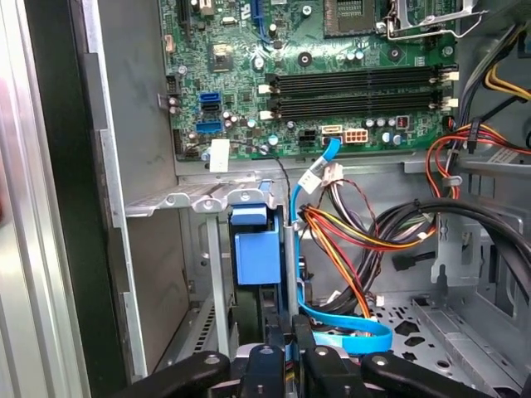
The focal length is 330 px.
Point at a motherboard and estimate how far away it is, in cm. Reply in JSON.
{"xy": [279, 76], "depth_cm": 27.5}
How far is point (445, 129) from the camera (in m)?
0.282
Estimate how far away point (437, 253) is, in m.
0.257
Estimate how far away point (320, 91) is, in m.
0.277
